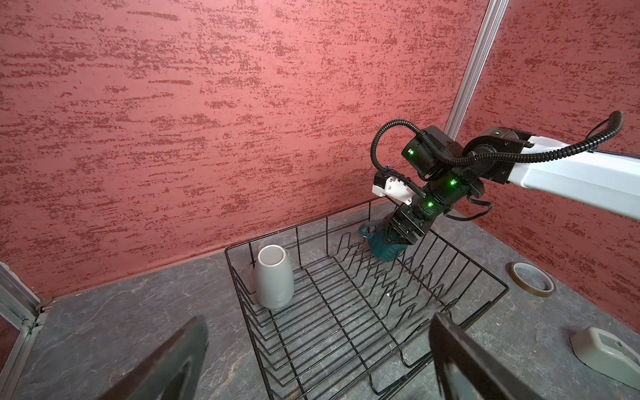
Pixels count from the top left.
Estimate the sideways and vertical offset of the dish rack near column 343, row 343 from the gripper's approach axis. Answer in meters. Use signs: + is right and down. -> 0.053, 0.339
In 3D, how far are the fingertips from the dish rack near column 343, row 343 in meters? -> 0.401
